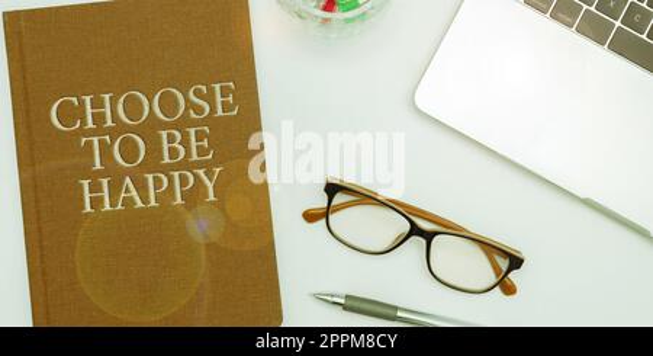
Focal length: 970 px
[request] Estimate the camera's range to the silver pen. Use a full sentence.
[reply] The scene depth at the silver pen is 625 mm.
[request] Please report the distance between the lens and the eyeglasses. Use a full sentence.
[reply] The eyeglasses sit 638 mm from the camera.
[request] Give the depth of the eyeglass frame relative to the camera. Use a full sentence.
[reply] The range from the camera to the eyeglass frame is 626 mm.
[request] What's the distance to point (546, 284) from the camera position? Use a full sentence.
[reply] The estimated depth of point (546, 284) from the camera is 637 mm.
